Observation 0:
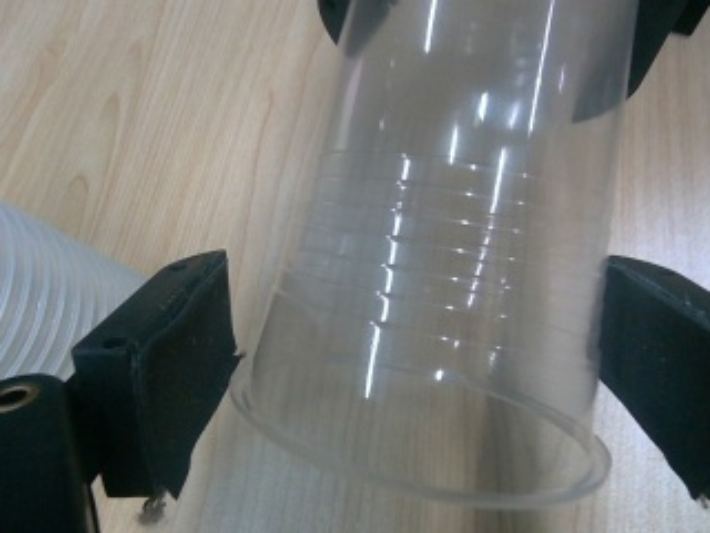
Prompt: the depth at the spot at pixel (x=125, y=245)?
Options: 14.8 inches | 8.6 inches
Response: 8.6 inches

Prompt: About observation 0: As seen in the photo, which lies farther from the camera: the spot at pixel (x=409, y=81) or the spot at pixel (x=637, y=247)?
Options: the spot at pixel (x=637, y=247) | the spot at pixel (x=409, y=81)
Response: the spot at pixel (x=637, y=247)

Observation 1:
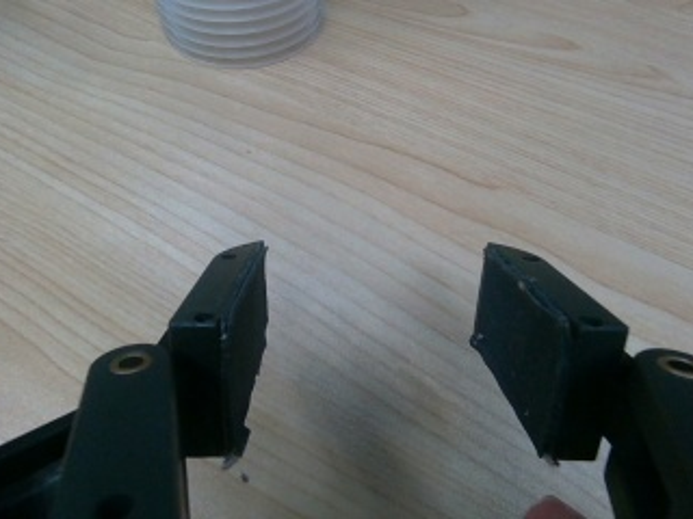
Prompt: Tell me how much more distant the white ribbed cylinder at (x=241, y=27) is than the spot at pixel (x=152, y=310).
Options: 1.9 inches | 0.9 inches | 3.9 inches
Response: 1.9 inches

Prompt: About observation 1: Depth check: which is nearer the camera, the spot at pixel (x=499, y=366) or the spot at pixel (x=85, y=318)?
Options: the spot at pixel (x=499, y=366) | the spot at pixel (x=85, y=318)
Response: the spot at pixel (x=499, y=366)

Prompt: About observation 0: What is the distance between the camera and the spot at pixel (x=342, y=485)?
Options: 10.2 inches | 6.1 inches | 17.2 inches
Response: 6.1 inches

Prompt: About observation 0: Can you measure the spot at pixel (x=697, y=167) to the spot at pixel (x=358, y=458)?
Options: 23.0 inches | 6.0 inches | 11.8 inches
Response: 6.0 inches

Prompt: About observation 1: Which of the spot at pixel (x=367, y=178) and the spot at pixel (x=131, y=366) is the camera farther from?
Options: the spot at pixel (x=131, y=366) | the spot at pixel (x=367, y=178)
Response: the spot at pixel (x=367, y=178)

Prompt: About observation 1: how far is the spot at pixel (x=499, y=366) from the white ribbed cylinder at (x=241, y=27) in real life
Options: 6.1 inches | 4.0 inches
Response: 6.1 inches

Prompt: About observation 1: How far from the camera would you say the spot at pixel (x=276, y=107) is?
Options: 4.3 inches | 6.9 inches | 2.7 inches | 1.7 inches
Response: 6.9 inches

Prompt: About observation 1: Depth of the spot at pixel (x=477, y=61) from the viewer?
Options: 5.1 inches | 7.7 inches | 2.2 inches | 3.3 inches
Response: 7.7 inches

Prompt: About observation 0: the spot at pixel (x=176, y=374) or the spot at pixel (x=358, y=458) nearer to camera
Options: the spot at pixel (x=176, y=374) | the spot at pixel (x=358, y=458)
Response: the spot at pixel (x=176, y=374)

